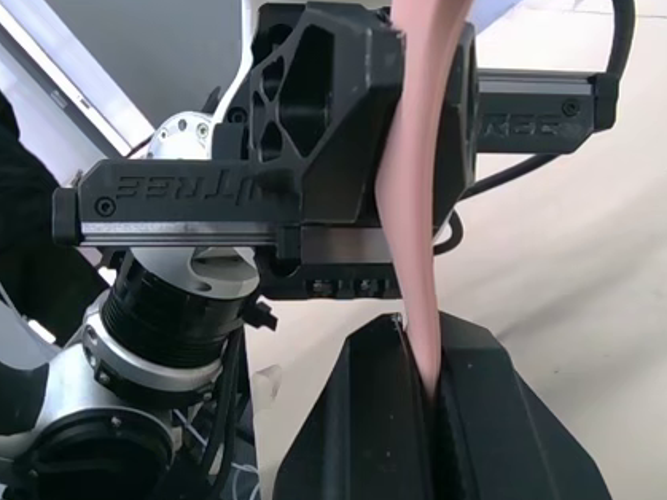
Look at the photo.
Give an estimate of the distance between the thin pink strap at 419,158 and the spot at pixel 117,359. I need it in cm. Answer in a sentence.

distance from the thin pink strap at 419,158 to the spot at pixel 117,359 is roughly 24 cm

What's nearer the camera in this picture, the spot at pixel 309,355 or the thin pink strap at 419,158? Answer in a sentence.

Between the spot at pixel 309,355 and the thin pink strap at 419,158, the one more in the foreground is the thin pink strap at 419,158.

Where along the depth axis is the spot at pixel 253,145, counting from the camera in cm? Answer in a sentence.

In camera coordinates, the spot at pixel 253,145 has a depth of 12 cm.

How long would a straight line from the spot at pixel 266,398 to the spot at pixel 142,220 be in cm? Answer in a sentence.

Going straight from the spot at pixel 266,398 to the spot at pixel 142,220 covers 30 cm.

So which is further, the spot at pixel 266,398 or the spot at pixel 422,180? Answer in a sentence.

Of the spot at pixel 266,398 and the spot at pixel 422,180, the more distant from the viewpoint is the spot at pixel 266,398.

Find the distance between the spot at pixel 253,145 and the spot at pixel 422,180. I need it in cm. Answer in a sentence.

The 3D distance between the spot at pixel 253,145 and the spot at pixel 422,180 comes to 6 cm.

Tell me how far into the scene the spot at pixel 647,191 sits, measured from the camera. I need it in cm. Answer in a sentence.

The z-distance from the camera to the spot at pixel 647,191 is 33 cm.

